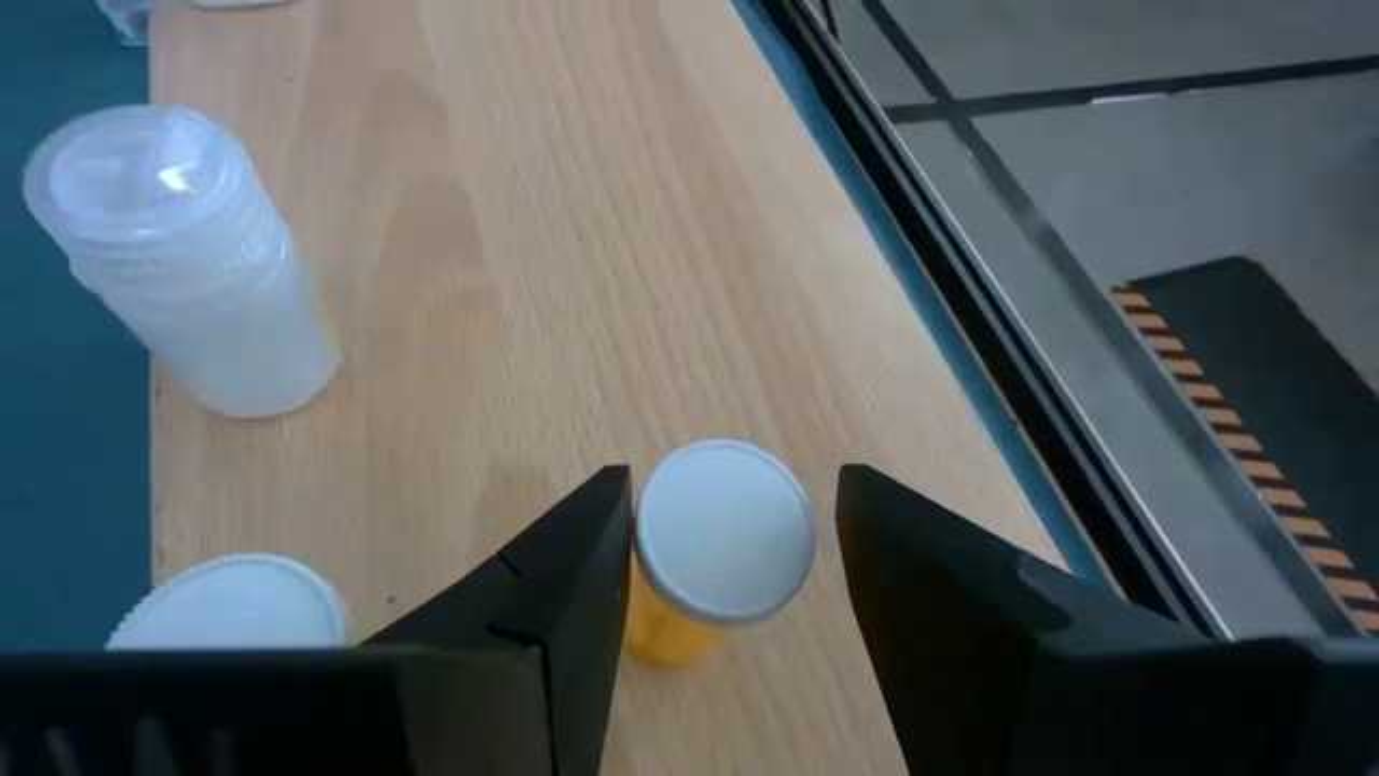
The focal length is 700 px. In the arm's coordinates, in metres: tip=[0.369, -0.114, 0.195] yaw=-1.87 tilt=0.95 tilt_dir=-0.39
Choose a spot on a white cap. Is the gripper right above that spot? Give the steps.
White cap: pixel (725, 535)
Spot straight below the gripper: (752, 499)
Gap right in the picture ≈ -0.007 m
Gap up in the picture ≈ -0.009 m
Picture right, in the arm's axes = (cos(yaw), sin(yaw)) = (cos(-1.87), sin(-1.87)) = (-0.295, -0.956)
Picture up, in the arm's axes = (-sin(yaw), cos(yaw)) = (0.956, -0.295)
Move = gap right × picture right + gap up × picture up = -0.007 × (-0.295, -0.956) + (-0.009) × (0.956, -0.295) = (-0.007, 0.009) m
Target = tip + move = (0.369, -0.114) + (-0.007, 0.009) = (0.362, -0.105) m
Distance to move = √((-0.007)² + 0.009²) = 0.011 m
Lined up (within 0.02 m)? 0.011 < 0.02, so yes
